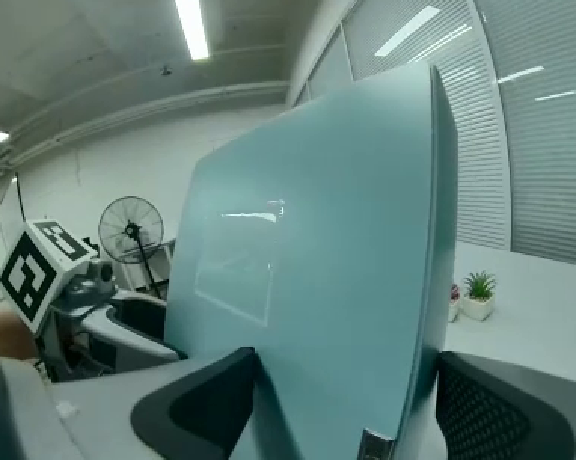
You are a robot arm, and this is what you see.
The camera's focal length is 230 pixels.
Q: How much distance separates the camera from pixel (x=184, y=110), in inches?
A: Approximately 139.6 inches.
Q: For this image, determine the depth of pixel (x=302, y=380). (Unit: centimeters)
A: 7.0 centimeters.
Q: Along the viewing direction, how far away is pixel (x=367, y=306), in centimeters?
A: The camera is 5.8 centimeters from pixel (x=367, y=306).
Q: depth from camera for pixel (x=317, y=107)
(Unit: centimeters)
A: I'd say 9.3 centimeters.
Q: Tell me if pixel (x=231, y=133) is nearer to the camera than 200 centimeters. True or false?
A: False
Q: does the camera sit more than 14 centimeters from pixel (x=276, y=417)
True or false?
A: False
